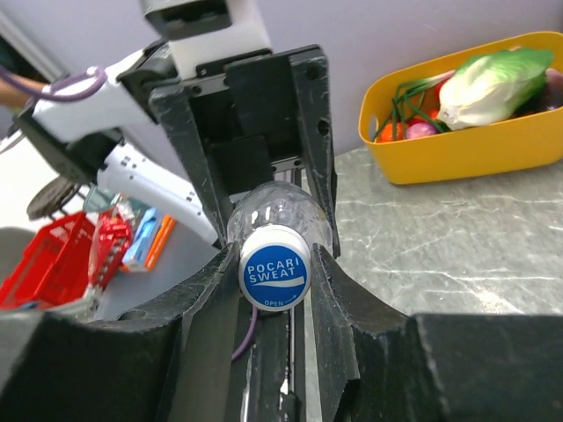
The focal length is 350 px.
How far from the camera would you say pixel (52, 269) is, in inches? about 56.2 in
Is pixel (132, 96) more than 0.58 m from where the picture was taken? no
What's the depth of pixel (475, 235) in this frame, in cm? about 50.2 cm
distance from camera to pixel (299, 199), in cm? about 19.2 cm
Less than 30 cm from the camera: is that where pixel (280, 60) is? yes
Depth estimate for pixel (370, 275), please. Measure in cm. about 53.9 cm
